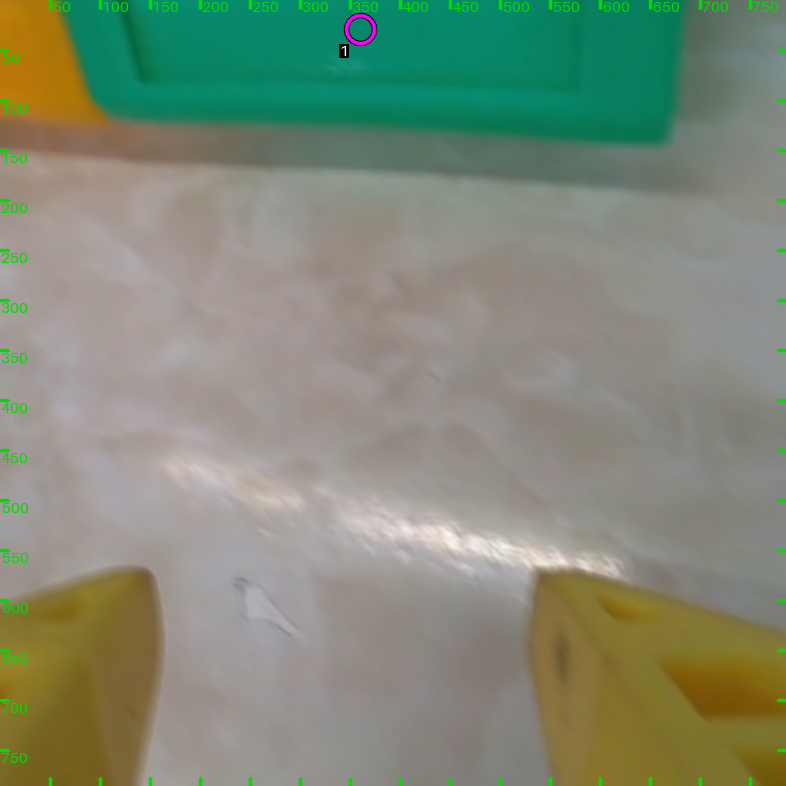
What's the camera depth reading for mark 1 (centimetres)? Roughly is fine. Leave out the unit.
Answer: 14
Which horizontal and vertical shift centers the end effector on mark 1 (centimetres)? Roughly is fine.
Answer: right 0 / up 6
